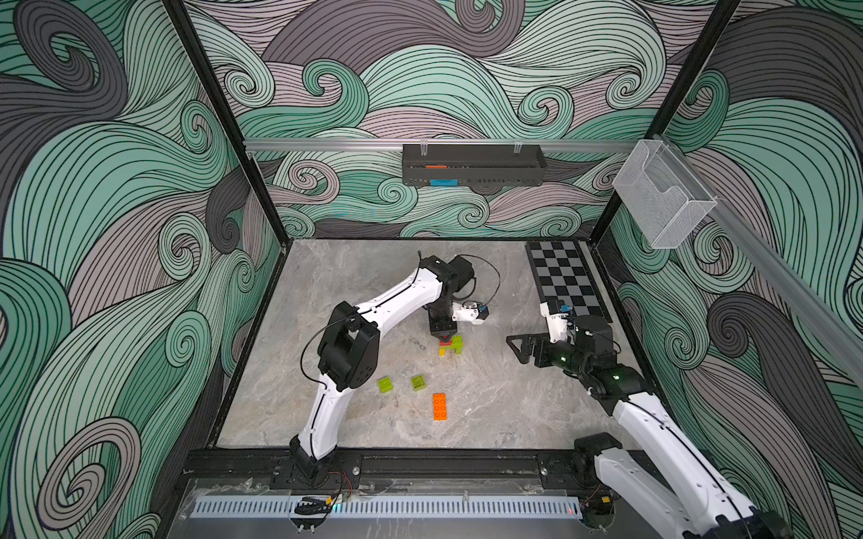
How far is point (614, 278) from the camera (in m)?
1.165
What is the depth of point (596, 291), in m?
1.034
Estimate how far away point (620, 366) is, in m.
0.616
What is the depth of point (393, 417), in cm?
83.2
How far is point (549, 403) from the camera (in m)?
0.852
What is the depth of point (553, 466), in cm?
74.1
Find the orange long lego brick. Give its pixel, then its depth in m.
(440, 403), 0.849 m
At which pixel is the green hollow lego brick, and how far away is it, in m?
(419, 382), 0.870 m
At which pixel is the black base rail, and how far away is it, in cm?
(553, 470), 74.1 cm
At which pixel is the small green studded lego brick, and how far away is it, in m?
(385, 384), 0.868 m
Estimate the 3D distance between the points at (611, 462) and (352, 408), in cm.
58.4
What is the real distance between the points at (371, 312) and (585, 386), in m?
0.422
